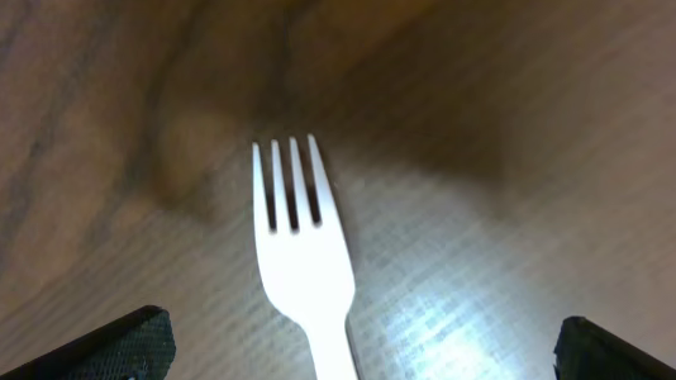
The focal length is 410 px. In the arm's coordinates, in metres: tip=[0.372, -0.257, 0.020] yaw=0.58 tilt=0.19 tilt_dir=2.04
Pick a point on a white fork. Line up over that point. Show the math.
White fork: at (304, 260)
Going straight down, the gripper lands at: (359, 289)
Offset right in the picture ≈ -0.016 m
Offset up in the picture ≈ 0.010 m
Picture right, in the arm's axes = (cos(yaw), sin(yaw)) = (cos(0.58), sin(0.58)) = (0.836, 0.548)
Picture up, in the arm's axes = (-sin(yaw), cos(yaw)) = (-0.548, 0.836)
Move = offset right × picture right + offset up × picture up = -0.016 × (0.836, 0.548) + 0.010 × (-0.548, 0.836) = (-0.019, 0.000) m
Goal = tip + move = (0.372, -0.257) + (-0.019, 0.000) = (0.353, -0.257) m
Length of the move = √((-0.019)² + 0.000²) = 0.019 m
Lined up before moving (within 0.02 m)? 0.019 < 0.02, so yes
